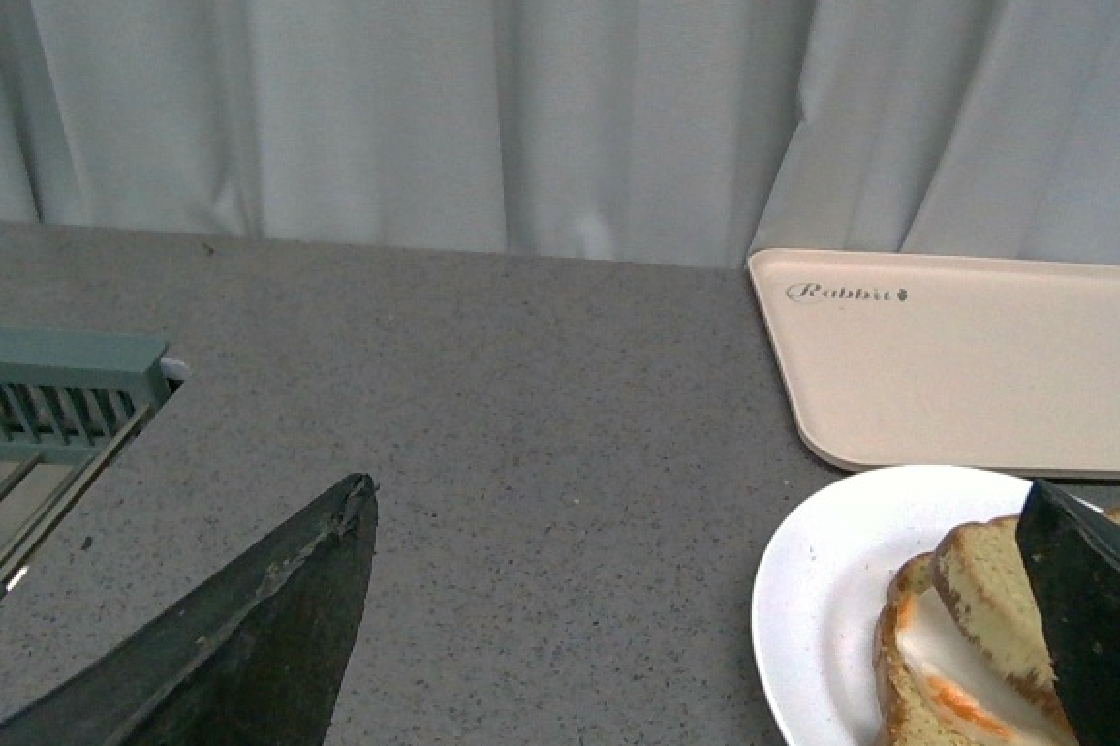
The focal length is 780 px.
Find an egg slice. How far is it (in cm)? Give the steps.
Pixel: (971, 698)
Endpoints: (959, 732), (1008, 685)
Apparent size = √((1008 - 959)² + (732 - 685)²) = 68 px
Real size ≈ 2.5 cm
Depth = focal length · real size / apparent size = 780 · 2.5 / 68 = 28.7 cm
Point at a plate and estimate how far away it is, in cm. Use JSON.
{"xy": [834, 557], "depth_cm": 36.6}
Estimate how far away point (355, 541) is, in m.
0.091
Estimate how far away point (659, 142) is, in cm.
59.3
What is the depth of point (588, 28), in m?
0.552
